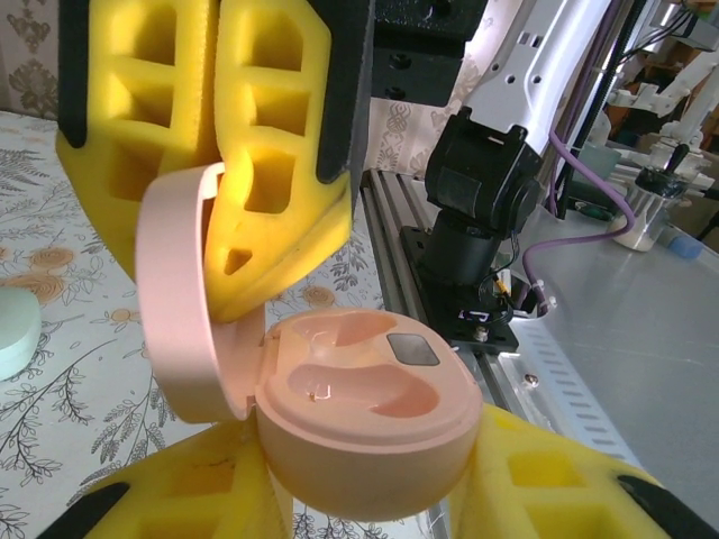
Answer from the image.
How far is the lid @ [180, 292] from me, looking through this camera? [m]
0.057 m.
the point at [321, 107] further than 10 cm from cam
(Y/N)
N.
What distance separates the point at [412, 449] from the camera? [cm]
6.1 cm.
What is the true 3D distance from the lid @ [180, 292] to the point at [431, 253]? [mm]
356 mm.
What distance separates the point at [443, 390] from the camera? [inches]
2.8 in.
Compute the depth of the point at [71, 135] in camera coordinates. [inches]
3.0 in.
